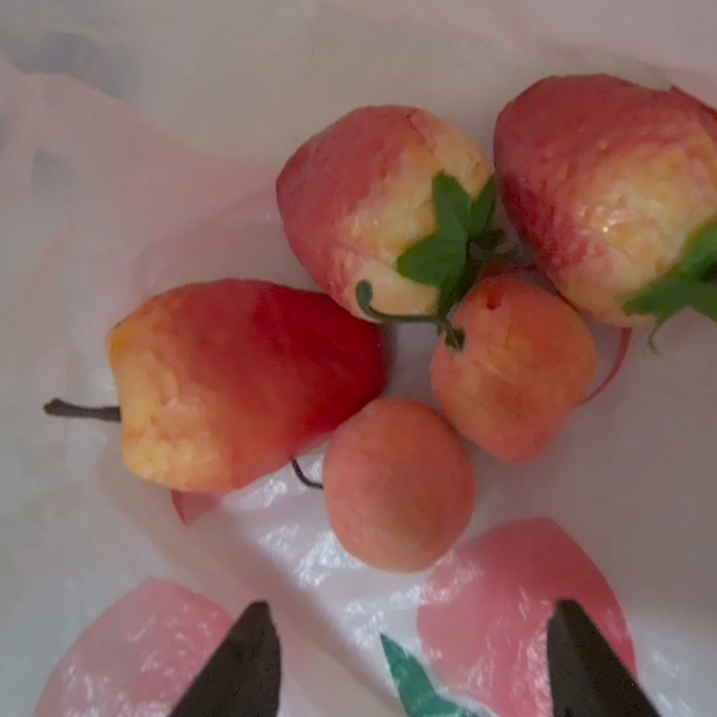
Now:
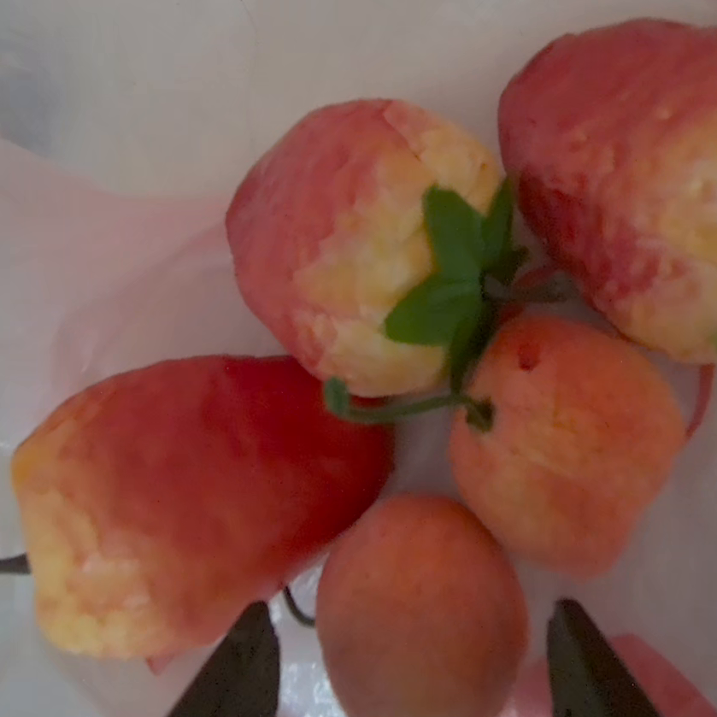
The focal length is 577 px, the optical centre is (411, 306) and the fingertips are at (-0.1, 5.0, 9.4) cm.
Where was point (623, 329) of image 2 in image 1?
[562, 292]
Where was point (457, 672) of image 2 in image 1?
[420, 507]
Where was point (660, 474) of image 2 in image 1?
[575, 392]
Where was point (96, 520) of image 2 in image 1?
[178, 375]
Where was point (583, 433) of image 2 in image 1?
[524, 354]
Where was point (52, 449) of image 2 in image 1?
[147, 325]
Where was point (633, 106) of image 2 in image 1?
[585, 137]
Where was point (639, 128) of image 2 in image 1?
[586, 153]
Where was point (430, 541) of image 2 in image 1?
[410, 422]
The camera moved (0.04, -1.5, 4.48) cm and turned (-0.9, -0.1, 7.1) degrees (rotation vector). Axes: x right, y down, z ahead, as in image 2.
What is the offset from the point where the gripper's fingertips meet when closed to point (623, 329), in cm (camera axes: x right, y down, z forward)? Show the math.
Match in image 1: (562, 292)
Lens distortion: small
With the camera's turn undone = (562, 292) rotated by (0.9, 0.1, -7.1) degrees = (560, 264)
Parallax in y = 264 - 329 = -65 px
Pixels from centre = 264 - 306 = -42 px
Depth = (focal length * move down - pixels from centre * move ahead) / parallax = (577 * (-1.5) - (-42) * 4.48) / (-65) = (-865.5 - (-188.16)) / (-65) = -677.34 / (-65) = 10.4 cm
Right of the camera = (x - centre x) * depth / focal length = (623 - 411) * 10.4 / 577 = 3.8 cm
Down from the camera = (y - centre y) * depth / focal length = (329 - 306) * 10.4 / 577 = 0.4 cm
Offset = (right, down, depth) - fingertips = (3.8, 0.4, 10.4) - (-0.1, 5.0, 9.4) = (3.9, -4.6, 1.0) cm
Is that point where the fingertips would close? no
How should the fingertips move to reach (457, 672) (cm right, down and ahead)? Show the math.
Match in image 1: (420, 507)
Lens distortion: small
With the camera's turn undone = (420, 507) rotated by (0.9, 0.1, -7.1) degrees = (445, 494)
Parallax in y = 494 - 672 = -178 px
Pixels from centre = 494 - 306 = 188 px
Depth = (focal length * move down - pixels from centre * move ahead) / parallax = (577 * (-1.5) - 188 * 4.48) / (-178) = (-865.5 - 842.24) / (-178) = -1707.74 / (-178) = 9.6 cm
Right of the camera ~ 0.8 cm
Down from the camera ~ 5.7 cm
Offset = (right, down, depth) - fingertips = (0.8, 5.7, 9.6) - (-0.1, 5.0, 9.4) = (0.9, 0.7, 0.2) cm
Is that point where the fingertips would close? yes
